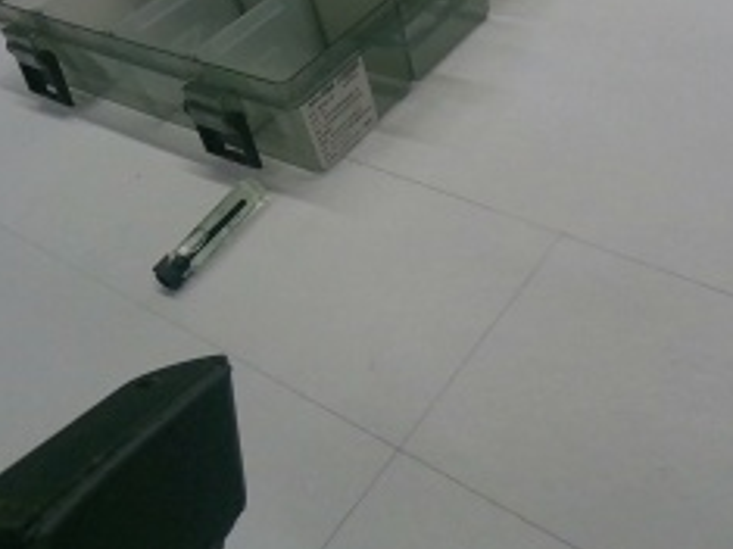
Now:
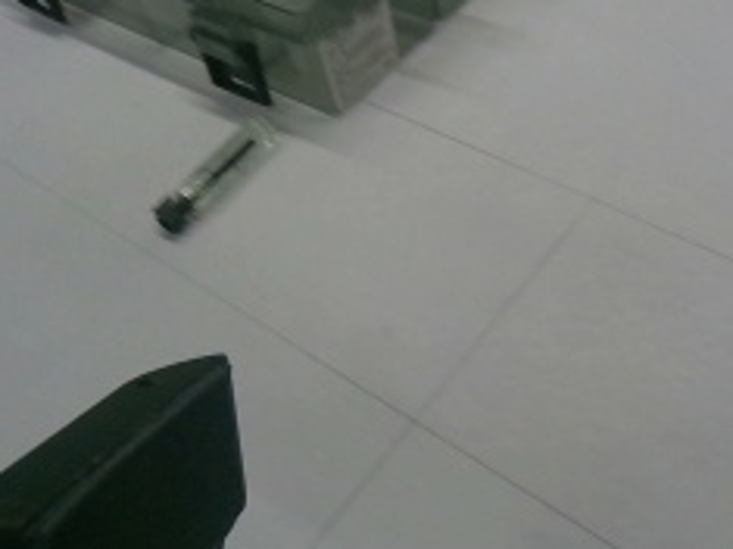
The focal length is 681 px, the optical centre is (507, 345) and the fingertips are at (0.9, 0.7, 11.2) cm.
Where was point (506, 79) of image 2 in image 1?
[478, 130]
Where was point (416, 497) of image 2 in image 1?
[403, 520]
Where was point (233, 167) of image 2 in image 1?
[227, 226]
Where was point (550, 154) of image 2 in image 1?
[521, 196]
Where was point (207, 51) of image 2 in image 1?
[200, 122]
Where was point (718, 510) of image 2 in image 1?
[700, 521]
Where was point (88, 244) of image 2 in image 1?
[93, 304]
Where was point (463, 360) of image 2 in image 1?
[443, 390]
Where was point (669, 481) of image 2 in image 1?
[648, 495]
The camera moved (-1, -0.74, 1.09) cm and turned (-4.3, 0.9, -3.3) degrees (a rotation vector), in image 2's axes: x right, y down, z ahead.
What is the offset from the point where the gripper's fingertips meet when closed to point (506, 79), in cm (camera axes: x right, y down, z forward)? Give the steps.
In image 1: (478, 130)
Lens distortion: small
With the camera's turn undone = (478, 130) rotated by (4.3, -0.9, 3.3) degrees = (481, 71)
Shift in x = 481 - 506 = -25 px
Pixels from centre = 481 - 507 = -26 px
Depth = (focal length · move right - pixels from centre · move ahead) / shift = (681 · (-1) - (-26) · 1.09) / (-25) = (-681 - (-28.34)) / (-25) = -652.66 / (-25) = 26.1 cm
Right of the camera = (x - centre x) · depth / focal length = (506 - 507) · 26.1 / 681 = 0.0 cm
Down from the camera = (y - centre y) · depth / focal length = (79 - 345) · 26.1 / 681 = -10.2 cm
Offset = (right, down, depth) - fingertips = (0.0, -10.2, 26.1) - (0.9, 0.7, 11.2) = (-0.9, -10.9, 14.9) cm
Would the fingertips close on that exact spot? no
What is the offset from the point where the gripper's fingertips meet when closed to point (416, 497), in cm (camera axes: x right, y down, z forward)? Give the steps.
In image 1: (403, 520)
Lens distortion: small
With the camera's turn undone = (403, 520) rotated by (4.3, -0.9, 3.3) degrees = (385, 460)
Shift in y = 460 - 497 = -37 px
Pixels from centre = 460 - 345 = 115 px
Depth = (focal length · move down - pixels from centre · move ahead) / shift = (681 · (-0.74) - 115 · 1.09) / (-37) = (-503.94 - 125.35) / (-37) = -629.29 / (-37) = 17.0 cm
Right of the camera = (x - centre x) · depth / focal length = (416 - 507) · 17.0 / 681 = -2.3 cm
Down from the camera = (y - centre y) · depth / focal length = (497 - 345) · 17.0 / 681 = 3.8 cm
Offset = (right, down, depth) - fingertips = (-2.3, 3.8, 17.0) - (0.9, 0.7, 11.2) = (-3.2, 3.1, 5.8) cm
Would the fingertips close on that exact spot? no
